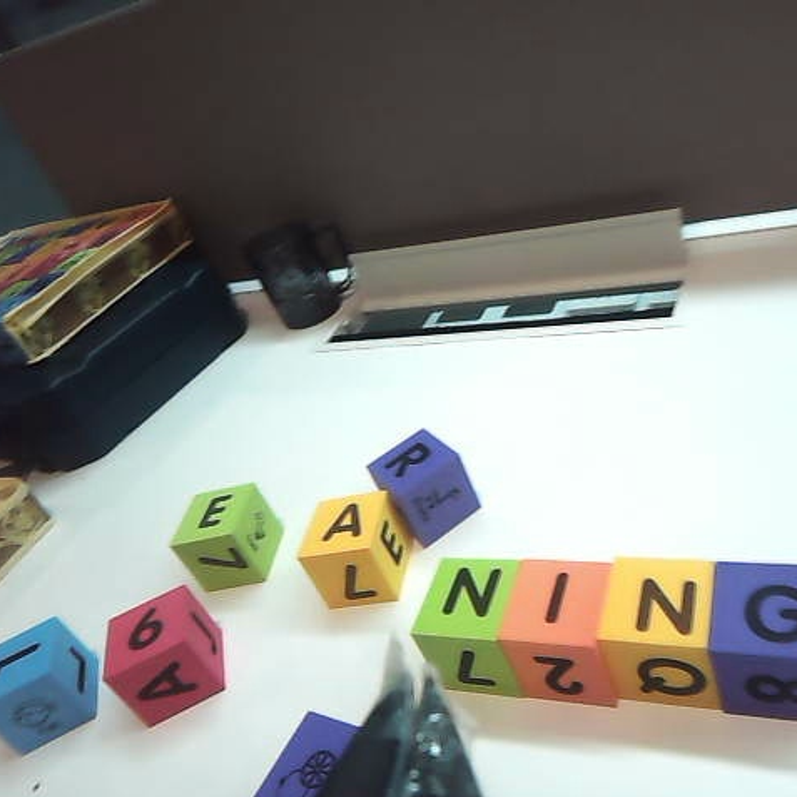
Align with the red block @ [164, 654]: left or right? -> left
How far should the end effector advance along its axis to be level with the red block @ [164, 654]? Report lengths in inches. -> 9.7 inches
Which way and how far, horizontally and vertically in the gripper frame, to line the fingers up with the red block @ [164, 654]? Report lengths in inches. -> left 7.5 inches; down 11.4 inches
